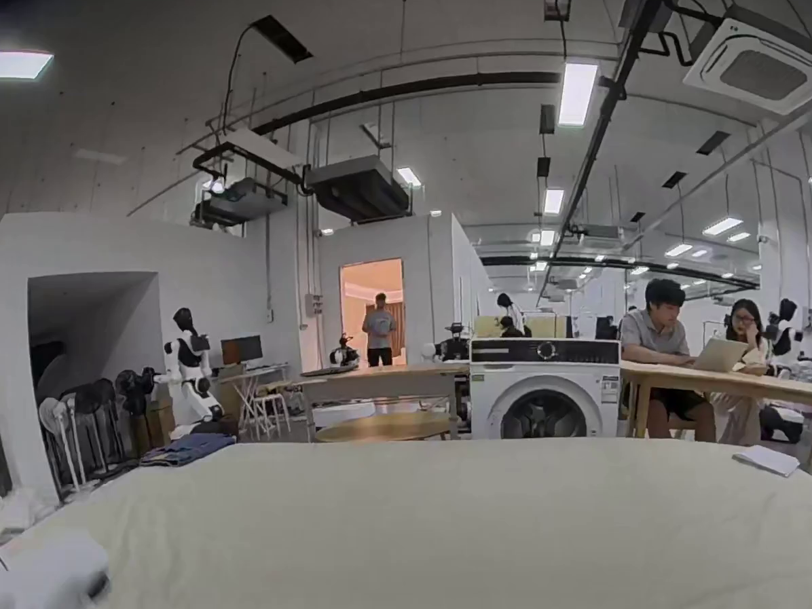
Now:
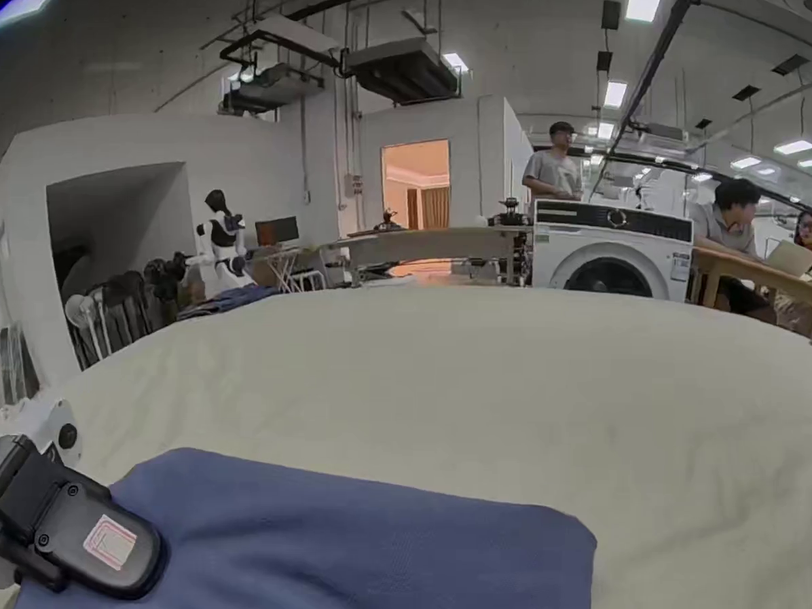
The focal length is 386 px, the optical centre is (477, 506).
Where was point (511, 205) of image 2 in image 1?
[457, 330]
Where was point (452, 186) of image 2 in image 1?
[406, 302]
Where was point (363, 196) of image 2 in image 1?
[323, 316]
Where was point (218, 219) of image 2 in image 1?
[185, 338]
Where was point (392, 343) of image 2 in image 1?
[319, 553]
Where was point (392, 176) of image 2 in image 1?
[350, 293]
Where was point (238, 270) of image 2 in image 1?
[203, 391]
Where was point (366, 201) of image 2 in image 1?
[325, 321]
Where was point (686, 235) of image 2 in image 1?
[613, 357]
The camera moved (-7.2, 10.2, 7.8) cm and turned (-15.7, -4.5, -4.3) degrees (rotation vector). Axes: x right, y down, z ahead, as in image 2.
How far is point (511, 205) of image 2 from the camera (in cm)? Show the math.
In image 1: (457, 330)
Lens distortion: too large to triangulate
Estimated depth ≈ 216.1 cm
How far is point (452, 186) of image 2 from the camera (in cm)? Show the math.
In image 1: (406, 302)
Lens distortion: too large to triangulate
Estimated depth ≈ 460.7 cm
